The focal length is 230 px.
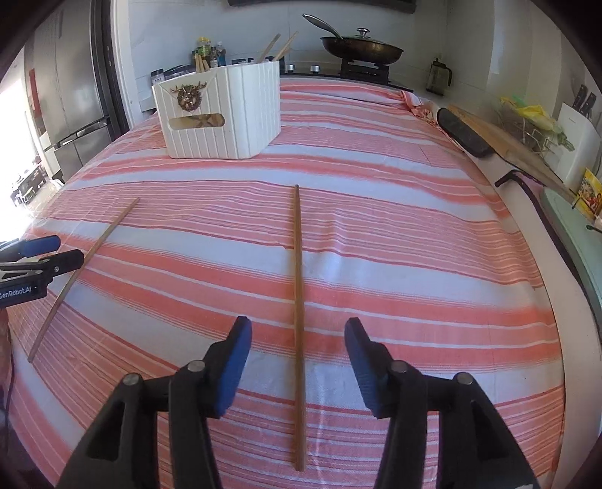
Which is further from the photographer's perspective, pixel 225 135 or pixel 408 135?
pixel 408 135

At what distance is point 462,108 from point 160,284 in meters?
1.052

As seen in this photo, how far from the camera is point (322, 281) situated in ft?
0.521

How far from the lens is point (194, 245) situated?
0.180 metres

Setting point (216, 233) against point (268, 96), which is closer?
point (216, 233)

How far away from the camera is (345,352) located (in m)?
0.128

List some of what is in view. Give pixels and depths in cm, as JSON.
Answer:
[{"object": "darker chopstick", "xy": [298, 271], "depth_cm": 16.5}]

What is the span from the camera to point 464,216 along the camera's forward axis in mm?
207

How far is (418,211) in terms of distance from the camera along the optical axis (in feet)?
0.686

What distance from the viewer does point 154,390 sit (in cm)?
6.2

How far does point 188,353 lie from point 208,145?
0.257 m

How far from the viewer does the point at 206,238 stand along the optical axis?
7.27 inches

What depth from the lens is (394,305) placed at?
0.482 feet

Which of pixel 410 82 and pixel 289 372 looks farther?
pixel 410 82

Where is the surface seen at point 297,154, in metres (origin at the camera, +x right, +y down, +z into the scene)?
(0.001, -0.137, 0.279)

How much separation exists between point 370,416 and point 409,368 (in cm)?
5.6

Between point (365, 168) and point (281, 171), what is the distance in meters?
0.103

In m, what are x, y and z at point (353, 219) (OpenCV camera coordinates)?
(0.050, -0.037, 0.200)
